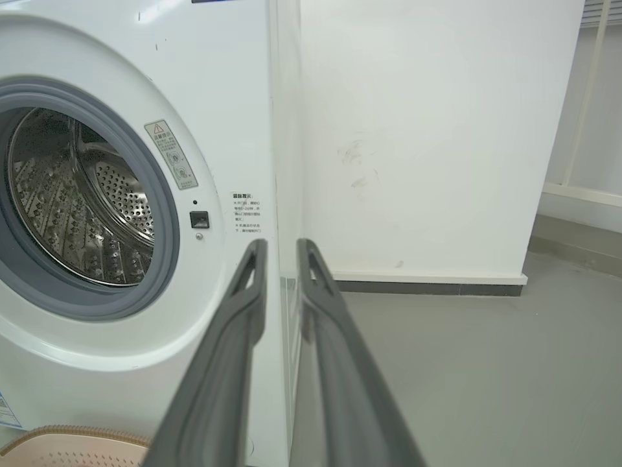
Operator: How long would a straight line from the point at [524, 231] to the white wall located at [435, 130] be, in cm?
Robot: 42.4 centimetres
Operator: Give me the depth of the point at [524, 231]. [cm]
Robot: 102.9 centimetres
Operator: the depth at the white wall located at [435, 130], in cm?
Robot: 93.7 centimetres
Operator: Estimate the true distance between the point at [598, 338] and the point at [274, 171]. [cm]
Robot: 105.7 centimetres
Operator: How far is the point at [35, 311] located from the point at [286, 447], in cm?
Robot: 47.1 centimetres
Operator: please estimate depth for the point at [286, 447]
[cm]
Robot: 52.9 centimetres
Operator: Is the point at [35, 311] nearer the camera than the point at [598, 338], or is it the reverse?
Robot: the point at [35, 311]
